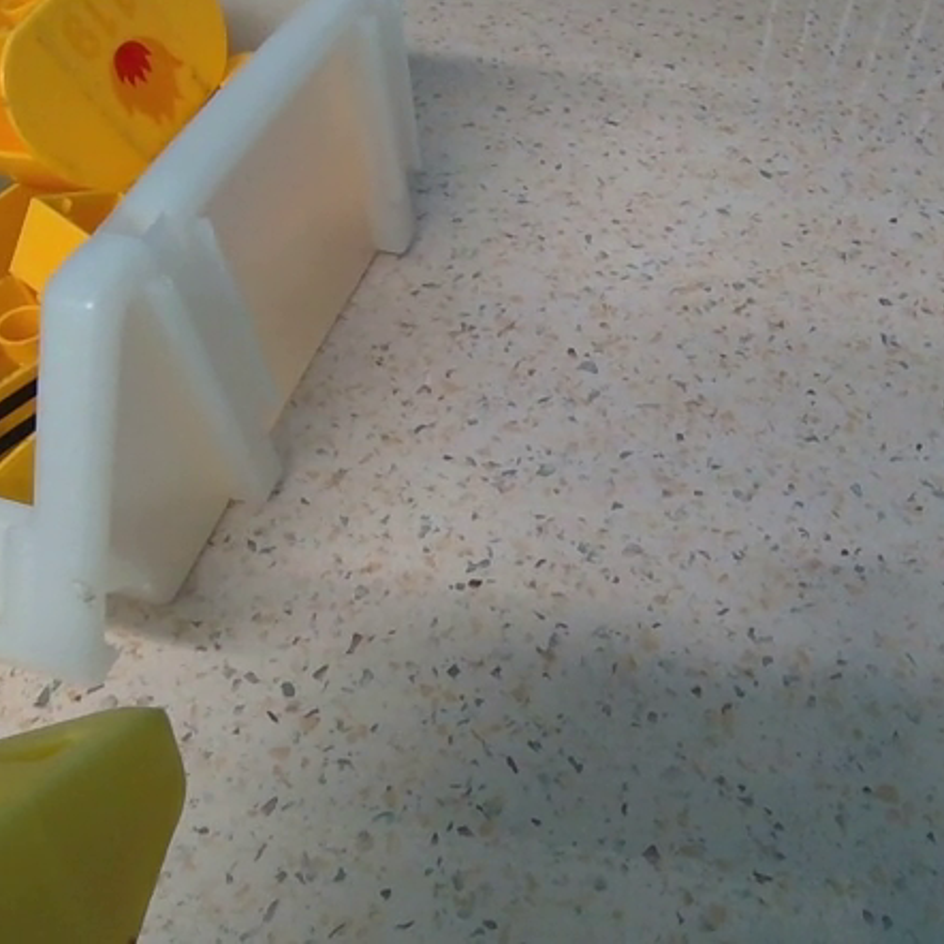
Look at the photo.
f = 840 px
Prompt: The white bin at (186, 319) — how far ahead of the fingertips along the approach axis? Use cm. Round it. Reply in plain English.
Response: The axial distance from the jaws to the white bin at (186, 319) is 7 centimetres.

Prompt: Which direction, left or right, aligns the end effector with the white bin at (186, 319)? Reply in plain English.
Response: In this image, the white bin at (186, 319) sits on the gripper's left.

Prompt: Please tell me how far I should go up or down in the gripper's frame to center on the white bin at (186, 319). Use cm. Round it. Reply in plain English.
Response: The up/down move of the end effector in its own frame that lines it up with the white bin at (186, 319) is 3 centimetres up.

